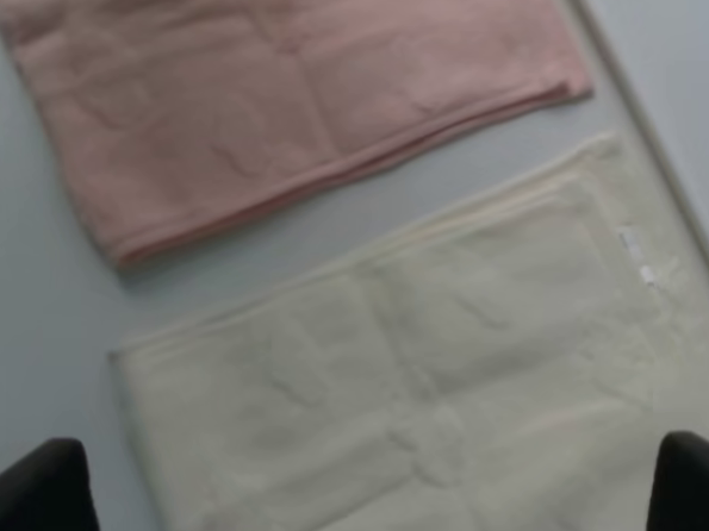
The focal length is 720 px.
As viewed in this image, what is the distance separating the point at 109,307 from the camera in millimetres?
315

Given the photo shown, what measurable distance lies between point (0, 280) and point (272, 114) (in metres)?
0.139

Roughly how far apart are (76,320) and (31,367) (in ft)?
0.086

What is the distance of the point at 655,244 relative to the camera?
336 mm

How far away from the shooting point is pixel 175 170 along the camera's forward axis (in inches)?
12.75

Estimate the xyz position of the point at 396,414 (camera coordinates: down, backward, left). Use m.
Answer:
(0.065, -0.313, -0.018)

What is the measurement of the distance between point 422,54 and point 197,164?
0.118 meters

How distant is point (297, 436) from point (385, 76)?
170mm

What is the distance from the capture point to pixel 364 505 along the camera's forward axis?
304 millimetres

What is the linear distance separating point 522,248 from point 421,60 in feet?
0.332

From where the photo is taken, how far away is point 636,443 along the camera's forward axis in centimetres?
31.9

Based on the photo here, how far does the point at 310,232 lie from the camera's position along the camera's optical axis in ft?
1.071

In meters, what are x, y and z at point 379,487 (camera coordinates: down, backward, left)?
(0.094, -0.306, -0.011)

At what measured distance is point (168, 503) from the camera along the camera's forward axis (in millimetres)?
300

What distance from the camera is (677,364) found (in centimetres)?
32.6

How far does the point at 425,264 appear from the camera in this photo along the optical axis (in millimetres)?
327

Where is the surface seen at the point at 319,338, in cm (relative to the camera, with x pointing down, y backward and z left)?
(3.2, -31.7, 1.5)

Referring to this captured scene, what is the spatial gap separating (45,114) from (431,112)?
17.5cm
